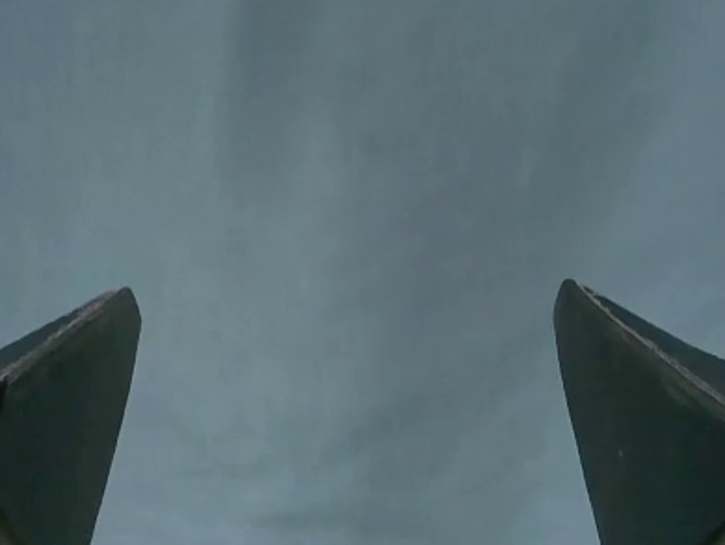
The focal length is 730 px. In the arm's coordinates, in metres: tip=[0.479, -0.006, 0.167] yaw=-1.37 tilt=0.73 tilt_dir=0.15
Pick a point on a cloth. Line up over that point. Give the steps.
Cloth: pixel (359, 43)
Spot straight below the gripper: (330, 204)
Error right in the image ≈ 0.012 m
Error up in the image ≈ 0.065 m
Image right, in the arm's axes = (cos(yaw), sin(yaw)) = (cos(-1.37), sin(-1.37)) = (0.199, -0.980)
Image up, in the arm's axes = (-sin(yaw), cos(yaw)) = (0.980, 0.199)
Move = error right × image right + error up × image up = 0.012 × (0.199, -0.980) + 0.065 × (0.980, 0.199) = (0.066, 0.001) m
Target = tip + move = (0.479, -0.006) + (0.066, 0.001) = (0.545, -0.005) m
Distance to move = √(0.066² + 0.001²) = 0.066 m
Lined up to begin with (within 0.02 m)? 0.066 ≥ 0.02, so no
